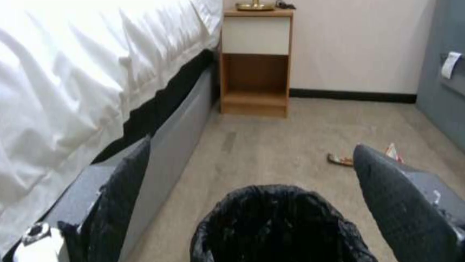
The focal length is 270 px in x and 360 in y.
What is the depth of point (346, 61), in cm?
170.6
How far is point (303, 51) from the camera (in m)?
1.73
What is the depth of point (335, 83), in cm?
175.8
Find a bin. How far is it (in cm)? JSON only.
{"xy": [283, 255], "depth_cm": 52.3}
